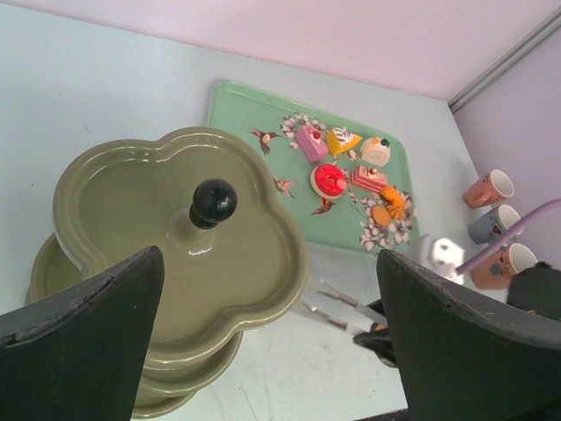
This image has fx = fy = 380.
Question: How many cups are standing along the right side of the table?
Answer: Three

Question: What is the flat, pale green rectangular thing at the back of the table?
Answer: It is a tray with small colourful items on it.

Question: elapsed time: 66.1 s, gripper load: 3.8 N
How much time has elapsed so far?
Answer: 66.1 s

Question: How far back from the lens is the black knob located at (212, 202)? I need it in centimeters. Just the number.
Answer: 24.2

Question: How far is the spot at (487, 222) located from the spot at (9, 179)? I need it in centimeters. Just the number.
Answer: 86.7

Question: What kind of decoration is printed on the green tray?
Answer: It is decorated with birds and clusters of flowers.

